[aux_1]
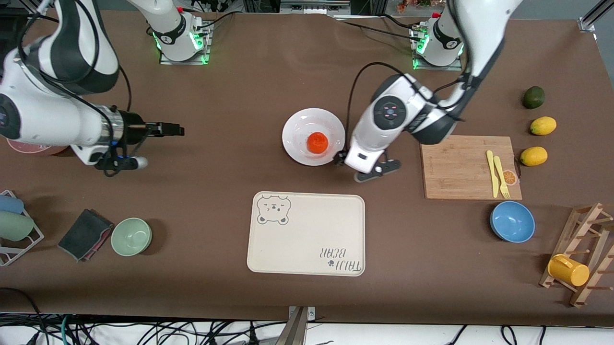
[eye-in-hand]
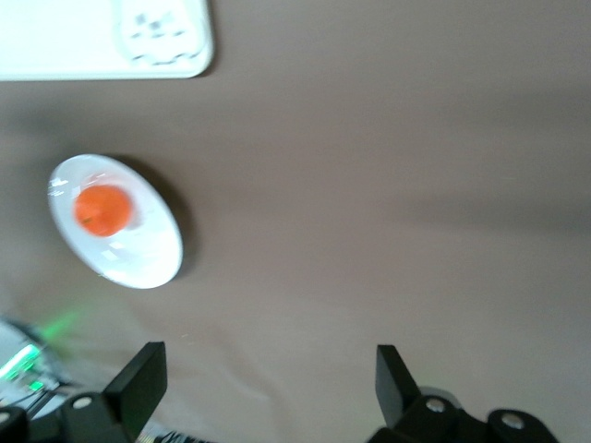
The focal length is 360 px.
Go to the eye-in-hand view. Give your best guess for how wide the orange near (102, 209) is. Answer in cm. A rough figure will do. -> 8 centimeters
